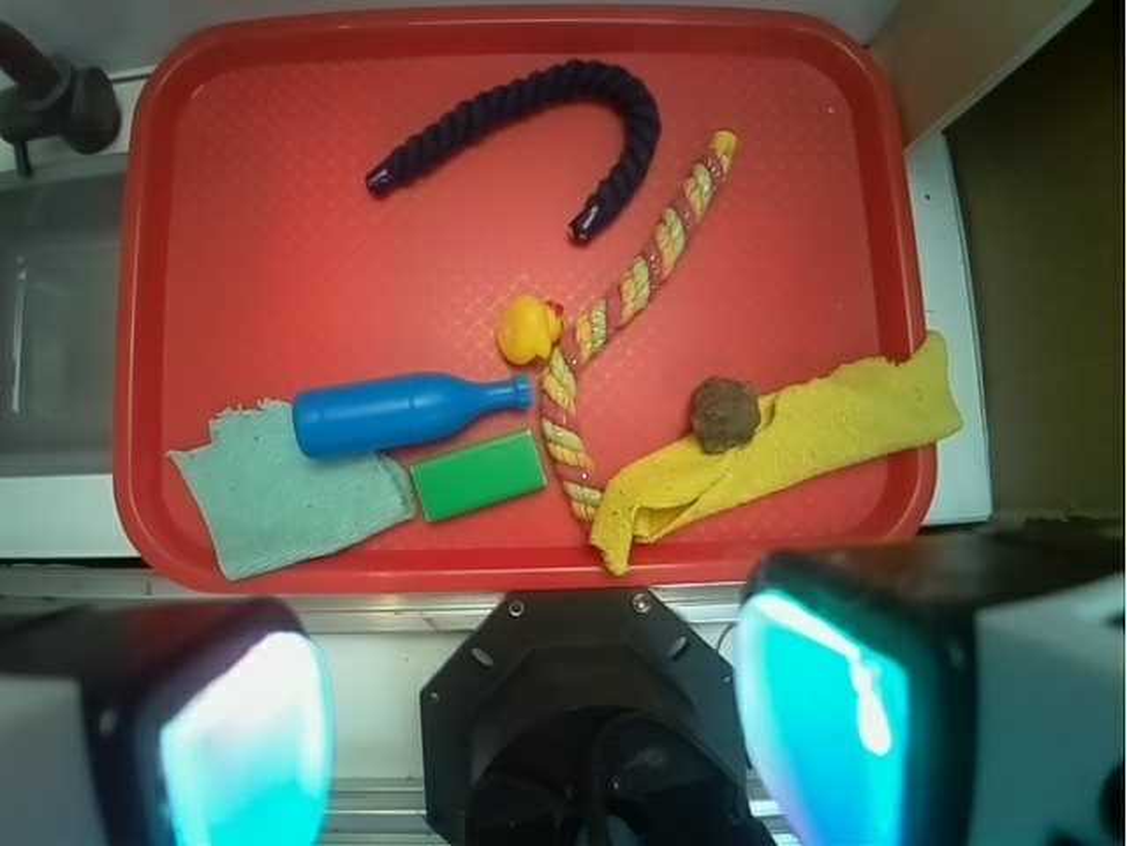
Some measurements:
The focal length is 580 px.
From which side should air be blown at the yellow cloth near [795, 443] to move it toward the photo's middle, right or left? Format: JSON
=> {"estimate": "right"}
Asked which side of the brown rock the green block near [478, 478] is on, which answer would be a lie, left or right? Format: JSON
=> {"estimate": "right"}
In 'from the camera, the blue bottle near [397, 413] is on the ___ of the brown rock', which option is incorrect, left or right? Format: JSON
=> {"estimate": "right"}
